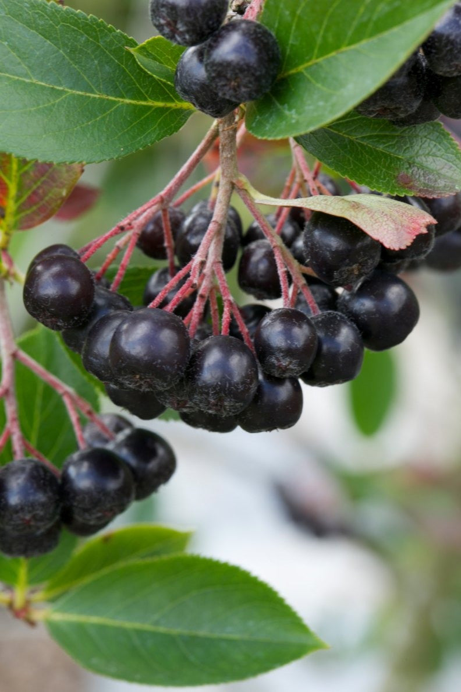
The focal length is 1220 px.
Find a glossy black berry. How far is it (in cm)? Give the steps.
Pixel: (149, 349)
Edge pixels: (124, 386), (175, 315)
Span in pixels = √((175 - 124)² + (386 - 315)²) = 87 px
Physical span ≈ 1.2 cm
Distance from the camera = focal length · physical span / span in pixels = 1220 · 1.2 / 87 = 16.8 cm
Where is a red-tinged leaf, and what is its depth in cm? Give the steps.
Pixel: (366, 215)
Edge pixels: (247, 186), (435, 222)
Span in pixels = √((435 - 247)² + (222 - 186)²) = 191 px
Physical span ≈ 2.6 cm
Distance from the camera = focal length · physical span / span in pixels = 1220 · 2.6 / 191 = 16.6 cm
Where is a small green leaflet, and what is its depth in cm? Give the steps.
Pixel: (178, 623)
Edge pixels: (43, 617), (323, 644)
Span in pixels = √((323 - 43)² + (644 - 617)²) = 281 px
Physical span ≈ 5.0 cm
Distance from the camera = focal length · physical span / span in pixels = 1220 · 5.0 / 281 = 21.7 cm
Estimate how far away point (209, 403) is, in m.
0.165
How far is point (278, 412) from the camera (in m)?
0.171
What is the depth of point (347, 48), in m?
0.146
